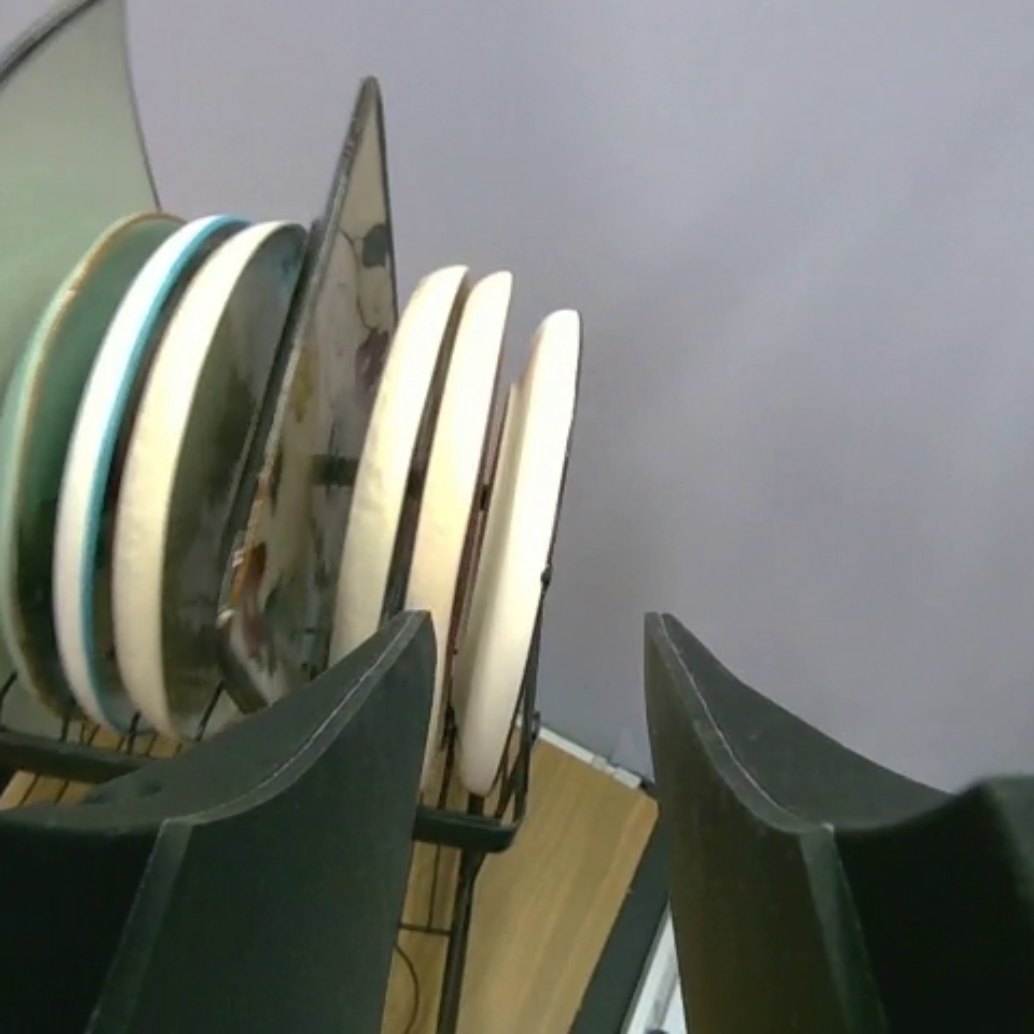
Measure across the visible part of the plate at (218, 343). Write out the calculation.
Real size ≈ 16.3 cm
Edge pixels: (158, 728), (231, 240)
Size in the image = √((231 - 158)² + (728 - 240)²) = 493 px
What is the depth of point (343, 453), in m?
0.341
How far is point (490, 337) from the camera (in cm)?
27.5
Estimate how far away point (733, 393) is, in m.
0.534
